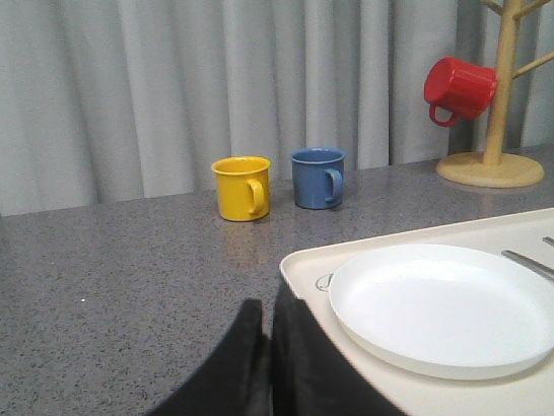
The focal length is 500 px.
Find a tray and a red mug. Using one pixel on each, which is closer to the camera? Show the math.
Tray: pixel (473, 413), depth ≈ 31.5 cm
Red mug: pixel (460, 86), depth ≈ 67.4 cm
Depths: 31.5 < 67.4
Closer: tray
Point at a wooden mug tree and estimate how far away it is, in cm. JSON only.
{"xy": [491, 167], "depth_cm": 75.4}
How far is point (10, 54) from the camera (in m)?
0.637
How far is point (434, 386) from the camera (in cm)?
33.9
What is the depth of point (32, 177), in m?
0.700
